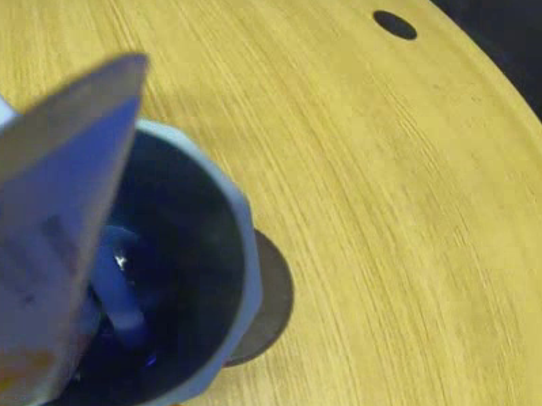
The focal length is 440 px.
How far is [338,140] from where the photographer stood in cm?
33.5

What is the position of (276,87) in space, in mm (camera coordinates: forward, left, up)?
(344, -10, 104)

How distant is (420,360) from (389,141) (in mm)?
188

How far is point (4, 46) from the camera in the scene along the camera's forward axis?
29.4cm

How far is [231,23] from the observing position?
14.61 inches

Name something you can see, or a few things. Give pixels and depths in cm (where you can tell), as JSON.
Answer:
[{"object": "dark round coaster", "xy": [271, 303]}, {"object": "wooden desktop", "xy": [417, 242], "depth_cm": 31.2}]

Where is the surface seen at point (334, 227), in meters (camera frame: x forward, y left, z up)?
(0.296, -0.044, -0.018)

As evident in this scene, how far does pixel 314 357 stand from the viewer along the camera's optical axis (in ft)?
0.81

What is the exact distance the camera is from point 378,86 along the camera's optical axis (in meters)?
0.38

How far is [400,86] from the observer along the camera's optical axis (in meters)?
0.40

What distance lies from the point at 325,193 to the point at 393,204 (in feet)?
0.19

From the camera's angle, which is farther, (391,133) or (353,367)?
(391,133)

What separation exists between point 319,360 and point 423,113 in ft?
0.87

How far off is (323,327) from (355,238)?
73 millimetres

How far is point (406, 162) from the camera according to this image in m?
0.35

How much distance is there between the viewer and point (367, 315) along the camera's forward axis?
0.893ft

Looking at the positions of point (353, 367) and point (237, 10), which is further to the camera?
point (237, 10)
